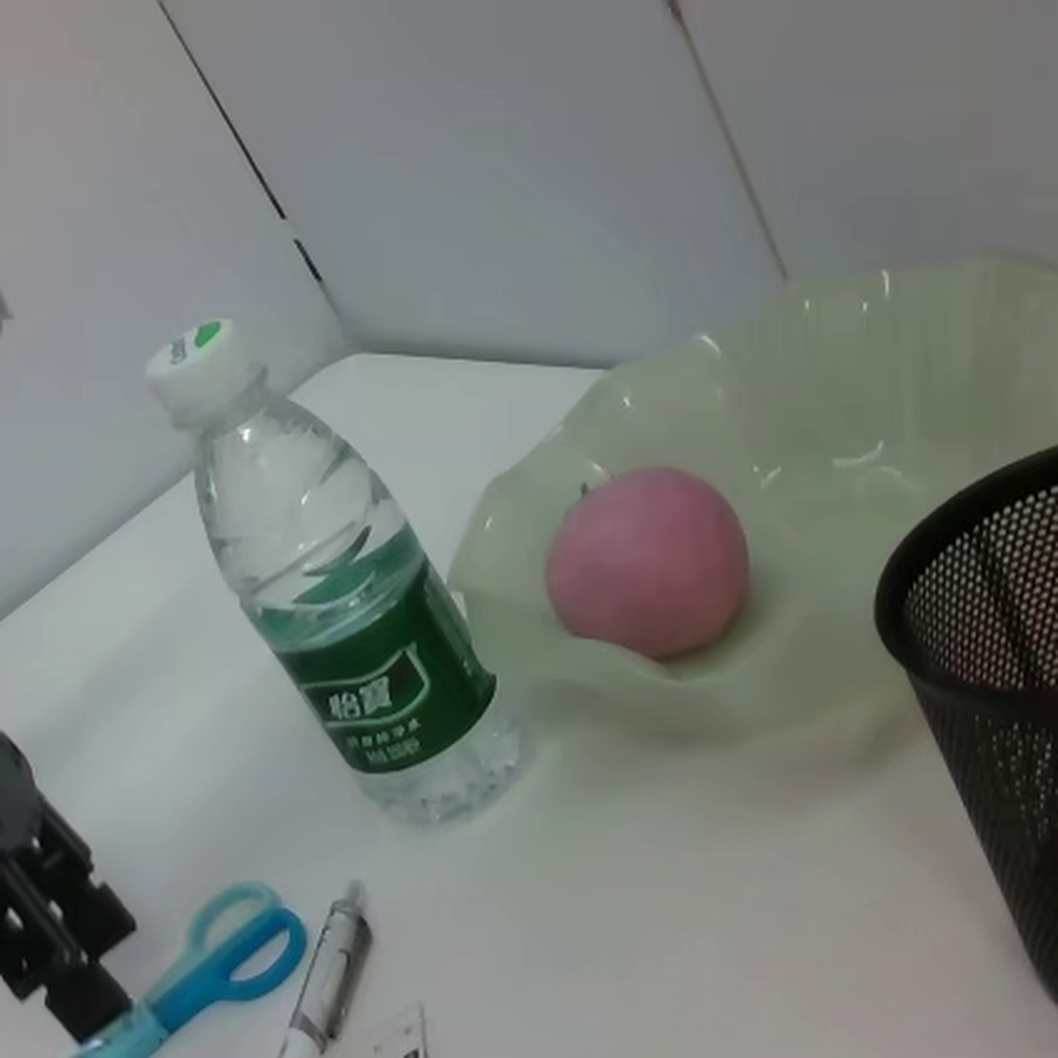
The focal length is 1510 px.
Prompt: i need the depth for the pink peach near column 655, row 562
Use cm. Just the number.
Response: 48.1

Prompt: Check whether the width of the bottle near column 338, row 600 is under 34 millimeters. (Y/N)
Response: N

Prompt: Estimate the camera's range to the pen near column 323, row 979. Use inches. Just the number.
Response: 18.0

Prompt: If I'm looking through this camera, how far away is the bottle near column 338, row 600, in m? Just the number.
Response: 0.463

